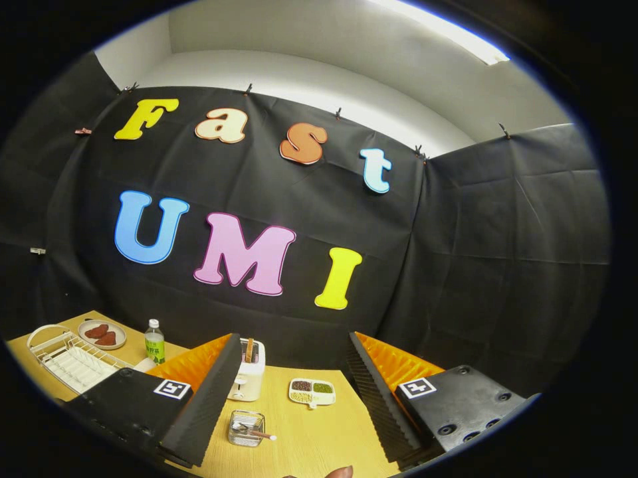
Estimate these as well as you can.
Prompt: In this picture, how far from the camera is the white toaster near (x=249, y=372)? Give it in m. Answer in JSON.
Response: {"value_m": 0.42}

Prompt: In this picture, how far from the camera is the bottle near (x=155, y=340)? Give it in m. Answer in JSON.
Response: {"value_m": 0.41}

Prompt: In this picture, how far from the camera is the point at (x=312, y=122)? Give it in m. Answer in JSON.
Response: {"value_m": 0.93}

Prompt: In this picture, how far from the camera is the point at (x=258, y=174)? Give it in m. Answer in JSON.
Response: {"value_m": 0.82}

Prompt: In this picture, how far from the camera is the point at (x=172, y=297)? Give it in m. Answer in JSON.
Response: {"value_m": 0.66}

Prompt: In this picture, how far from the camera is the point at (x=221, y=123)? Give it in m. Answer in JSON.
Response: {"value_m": 0.78}

